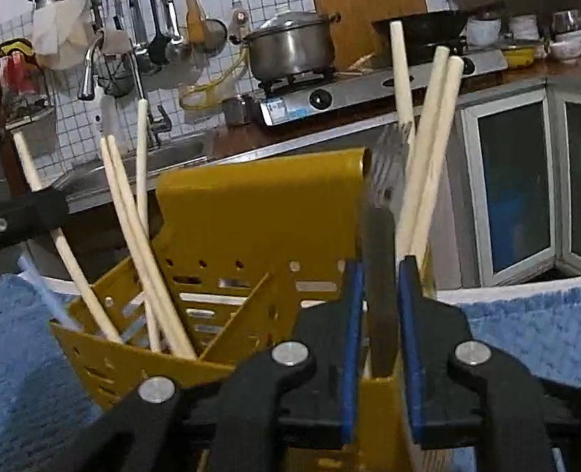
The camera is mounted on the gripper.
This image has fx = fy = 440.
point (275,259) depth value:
195 millimetres
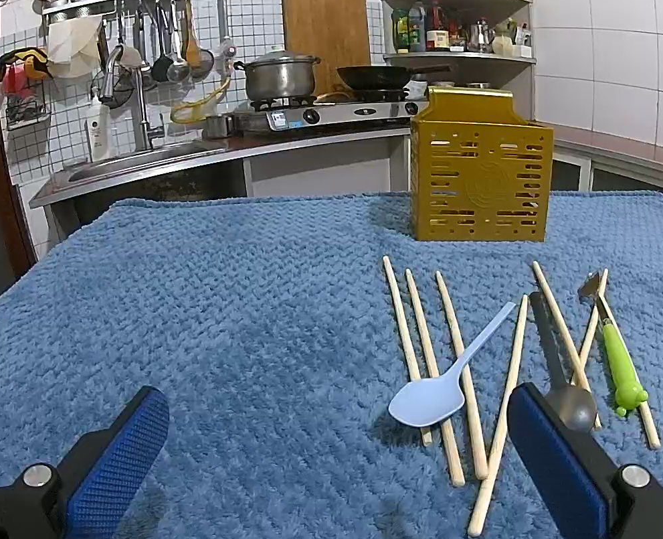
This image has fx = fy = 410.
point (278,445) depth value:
202 millimetres
